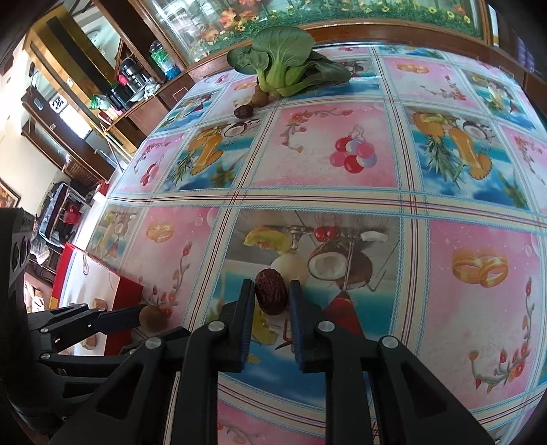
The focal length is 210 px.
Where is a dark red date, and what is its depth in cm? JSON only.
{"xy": [271, 295], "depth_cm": 11.1}
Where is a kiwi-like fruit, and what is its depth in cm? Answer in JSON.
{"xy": [259, 98], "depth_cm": 23.1}
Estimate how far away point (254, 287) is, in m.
0.110
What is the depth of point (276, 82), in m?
0.209
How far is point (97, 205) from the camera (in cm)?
232.4
